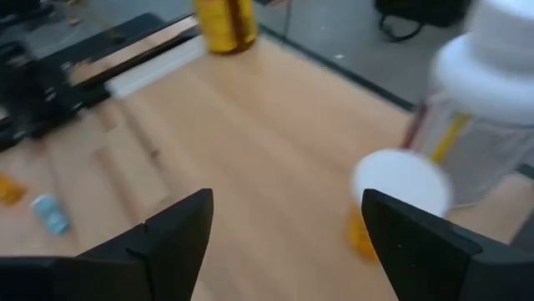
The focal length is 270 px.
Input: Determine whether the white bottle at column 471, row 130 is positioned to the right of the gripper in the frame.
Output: yep
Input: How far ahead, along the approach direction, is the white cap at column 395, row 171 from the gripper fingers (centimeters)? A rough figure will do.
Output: 3 cm
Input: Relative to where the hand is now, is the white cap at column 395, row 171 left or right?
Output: right
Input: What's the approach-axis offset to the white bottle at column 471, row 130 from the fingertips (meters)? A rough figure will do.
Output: 0.04 m
